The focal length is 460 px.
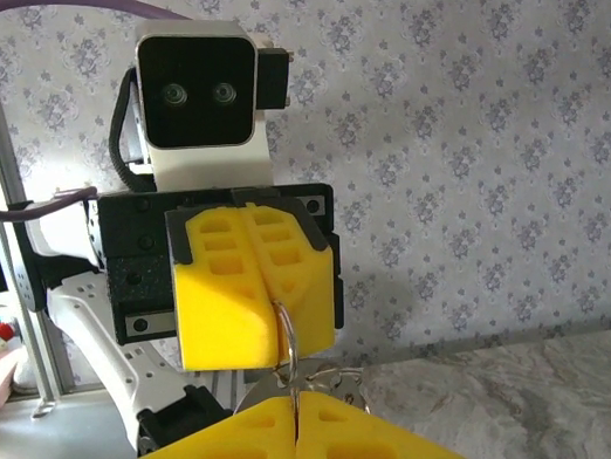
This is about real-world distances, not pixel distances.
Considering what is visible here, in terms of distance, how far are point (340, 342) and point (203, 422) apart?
1.305 feet

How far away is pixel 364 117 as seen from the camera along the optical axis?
0.67m

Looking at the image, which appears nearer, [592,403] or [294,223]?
[294,223]

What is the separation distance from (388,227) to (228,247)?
587mm

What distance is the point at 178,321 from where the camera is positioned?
5.30 inches

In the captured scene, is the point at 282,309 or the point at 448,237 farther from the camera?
the point at 448,237

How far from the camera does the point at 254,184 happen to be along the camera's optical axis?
0.692 ft

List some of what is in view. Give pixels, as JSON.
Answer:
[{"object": "keys", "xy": [318, 377]}]

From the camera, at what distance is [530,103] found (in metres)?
0.70

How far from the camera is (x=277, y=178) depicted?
67.4 cm

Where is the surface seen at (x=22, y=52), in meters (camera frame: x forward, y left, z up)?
(0.593, 0.372, 0.234)

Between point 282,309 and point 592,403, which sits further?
point 592,403

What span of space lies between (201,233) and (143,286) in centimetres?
5.3

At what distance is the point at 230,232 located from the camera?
5.95 inches

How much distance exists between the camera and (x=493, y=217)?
737 mm

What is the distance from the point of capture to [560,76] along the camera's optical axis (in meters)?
0.70

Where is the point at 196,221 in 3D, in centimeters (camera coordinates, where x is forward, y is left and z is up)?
(15.6, 3.8, 0.3)

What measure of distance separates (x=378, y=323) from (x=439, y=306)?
0.11m
